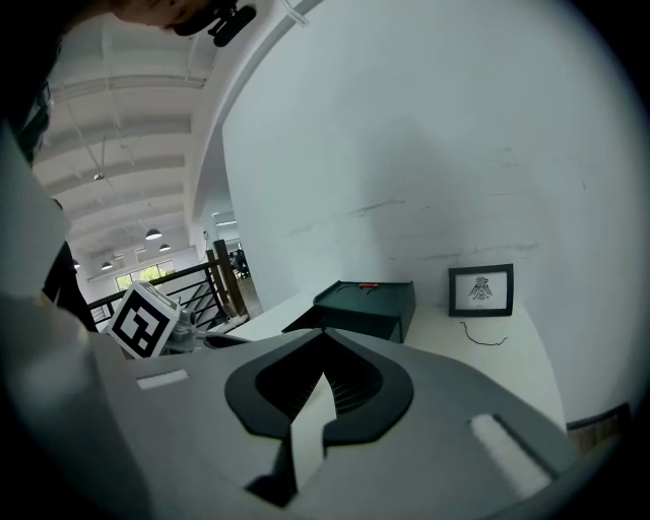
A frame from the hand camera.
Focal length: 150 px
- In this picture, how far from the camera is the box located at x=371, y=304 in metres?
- 0.340 m
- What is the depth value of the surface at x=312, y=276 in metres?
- 0.622 m
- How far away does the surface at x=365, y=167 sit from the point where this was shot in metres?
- 0.372 m
